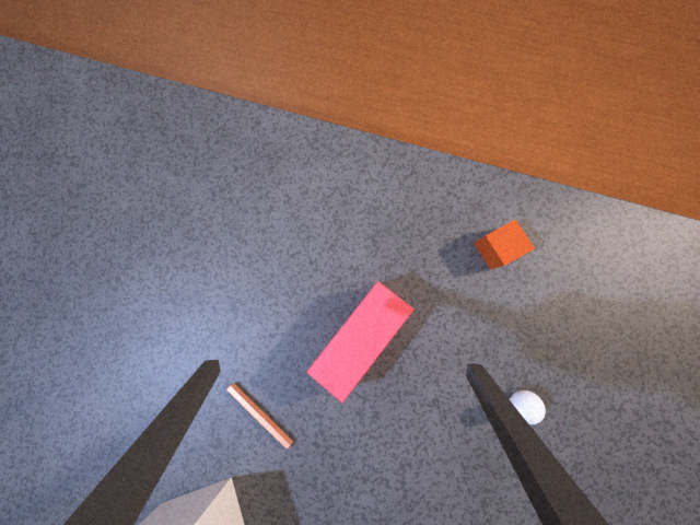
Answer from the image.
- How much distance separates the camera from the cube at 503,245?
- about 24.6 centimeters
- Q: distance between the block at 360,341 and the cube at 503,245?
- about 14.1 centimeters
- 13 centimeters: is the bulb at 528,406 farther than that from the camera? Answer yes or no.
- yes
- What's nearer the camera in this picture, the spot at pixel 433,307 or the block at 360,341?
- the block at 360,341
